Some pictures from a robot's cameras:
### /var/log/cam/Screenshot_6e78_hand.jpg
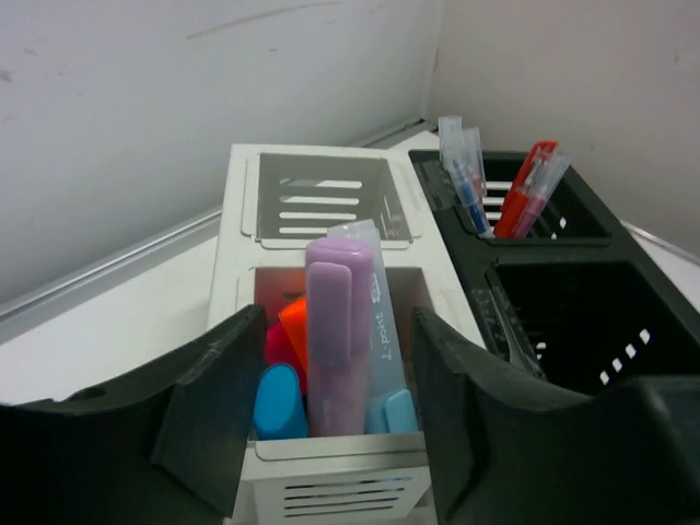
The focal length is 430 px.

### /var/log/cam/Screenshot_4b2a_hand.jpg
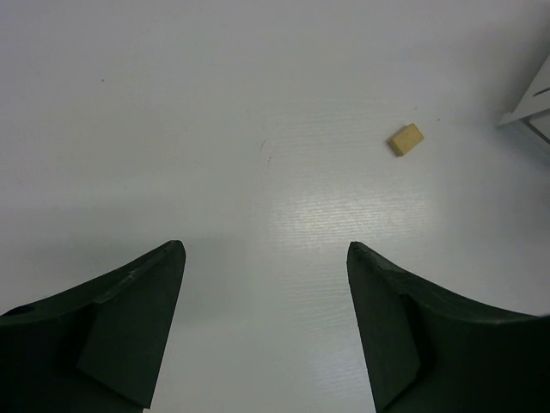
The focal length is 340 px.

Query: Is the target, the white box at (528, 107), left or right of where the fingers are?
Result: The white box at (528, 107)? right.
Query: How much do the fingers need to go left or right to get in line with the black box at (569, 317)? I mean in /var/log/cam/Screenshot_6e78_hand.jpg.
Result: Roughly 127 mm to the right.
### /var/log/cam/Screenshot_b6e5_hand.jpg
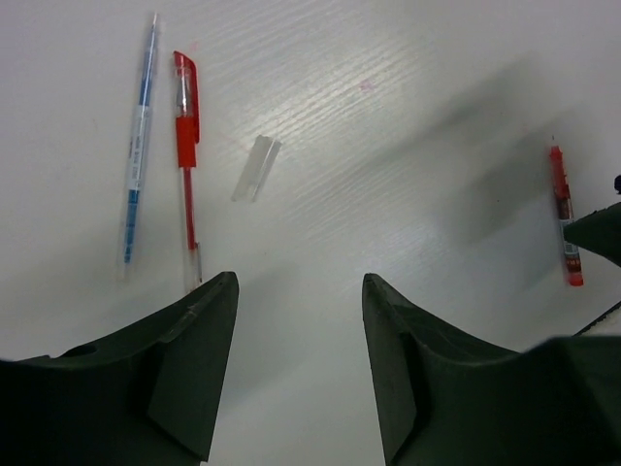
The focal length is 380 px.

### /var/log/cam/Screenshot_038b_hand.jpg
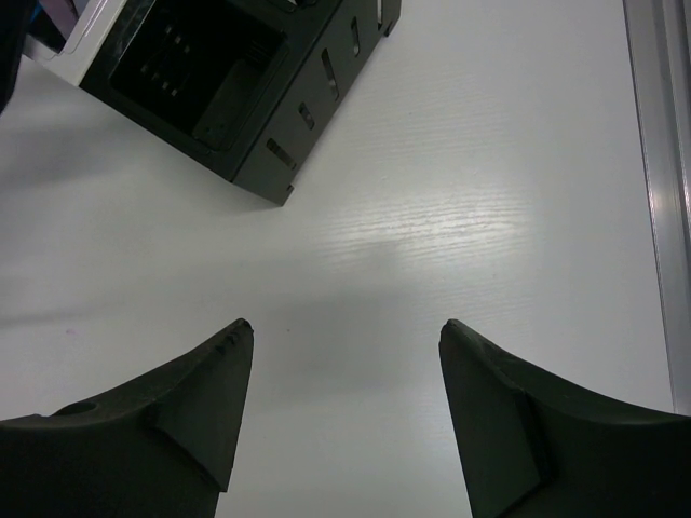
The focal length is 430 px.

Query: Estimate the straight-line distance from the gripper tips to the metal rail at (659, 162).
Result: Around 344 mm, I'd say.
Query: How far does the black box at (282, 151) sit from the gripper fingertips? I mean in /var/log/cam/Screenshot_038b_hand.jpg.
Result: 170 mm in a straight line.
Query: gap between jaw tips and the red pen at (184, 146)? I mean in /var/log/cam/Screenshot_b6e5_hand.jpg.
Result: approx 123 mm
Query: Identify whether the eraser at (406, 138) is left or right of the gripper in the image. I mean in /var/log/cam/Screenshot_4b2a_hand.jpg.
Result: Right, no doubt.
